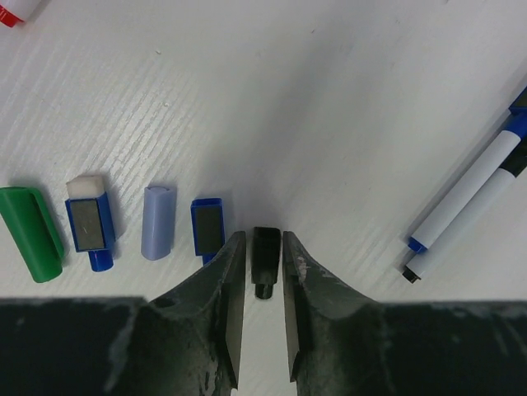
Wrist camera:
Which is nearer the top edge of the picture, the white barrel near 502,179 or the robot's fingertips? The white barrel near 502,179 is closer to the top edge than the robot's fingertips.
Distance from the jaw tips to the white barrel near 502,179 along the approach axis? I'd say 0.024 m.
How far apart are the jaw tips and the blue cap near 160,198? The fingertips are 0.049 m from the blue cap near 160,198.
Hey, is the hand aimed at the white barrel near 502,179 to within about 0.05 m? no
